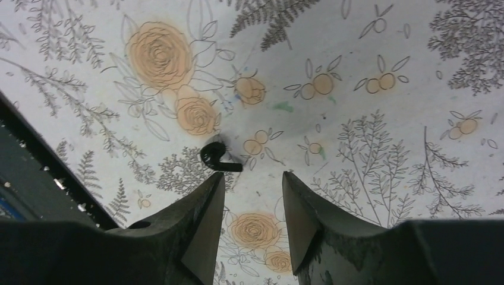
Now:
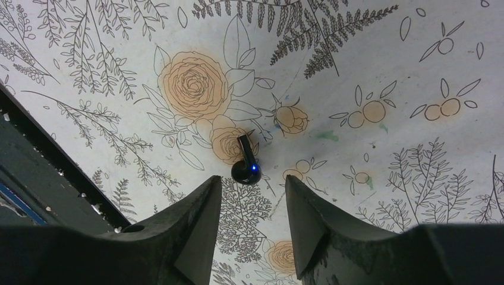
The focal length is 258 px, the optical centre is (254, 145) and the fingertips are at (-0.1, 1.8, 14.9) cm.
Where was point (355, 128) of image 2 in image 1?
[307, 99]
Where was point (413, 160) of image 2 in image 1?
[358, 131]
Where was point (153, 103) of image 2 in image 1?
[120, 71]
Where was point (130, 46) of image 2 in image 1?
[98, 14]
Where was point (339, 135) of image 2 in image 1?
[293, 106]
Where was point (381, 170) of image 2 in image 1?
[331, 141]
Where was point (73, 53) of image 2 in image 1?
[40, 19]
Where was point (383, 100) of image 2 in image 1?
[330, 73]
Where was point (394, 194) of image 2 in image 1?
[344, 164]
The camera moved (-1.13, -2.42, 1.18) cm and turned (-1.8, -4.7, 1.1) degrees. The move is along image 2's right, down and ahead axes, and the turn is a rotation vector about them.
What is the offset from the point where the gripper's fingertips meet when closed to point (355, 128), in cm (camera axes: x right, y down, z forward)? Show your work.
In image 1: (307, 99)
Lens distortion: small
With the camera's turn undone = (307, 99) rotated by (1.8, 4.7, -1.1) degrees = (329, 88)
Shift in y = 88 - 128 = -40 px
Pixels from centre = 88 - 145 = -57 px
Depth = (focal length * move down - pixels from centre * move ahead) / shift = (258 * (-2.42) - (-57) * 1.18) / (-40) = (-624.36 - (-67.26)) / (-40) = -557.1 / (-40) = 13.9 cm
Right of the camera = (x - centre x) * depth / focal length = (355 - 254) * 13.9 / 258 = 5.4 cm
Down from the camera = (y - centre y) * depth / focal length = (128 - 145) * 13.9 / 258 = -0.9 cm
Offset = (right, down, depth) - fingertips = (5.4, -0.9, 13.9) - (-0.1, 1.8, 14.9) = (5.5, -2.7, -1.0) cm
Between the fingers? no
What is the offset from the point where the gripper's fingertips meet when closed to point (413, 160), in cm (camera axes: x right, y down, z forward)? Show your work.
In image 1: (358, 131)
Lens distortion: small
With the camera's turn undone = (358, 131) rotated by (1.8, 4.7, -1.1) degrees = (383, 120)
Shift in y = 120 - 160 = -40 px
Pixels from centre = 120 - 145 = -25 px
Depth = (focal length * move down - pixels from centre * move ahead) / shift = (258 * (-2.42) - (-25) * 1.18) / (-40) = (-624.36 - (-29.5)) / (-40) = -594.86 / (-40) = 14.9 cm
Right of the camera = (x - centre x) * depth / focal length = (413 - 254) * 14.9 / 258 = 9.2 cm
Down from the camera = (y - centre y) * depth / focal length = (160 - 145) * 14.9 / 258 = 0.9 cm
Offset = (right, down, depth) - fingertips = (9.2, 0.9, 14.9) - (-0.1, 1.8, 14.9) = (9.3, -0.9, 0.0) cm
Between the fingers? no
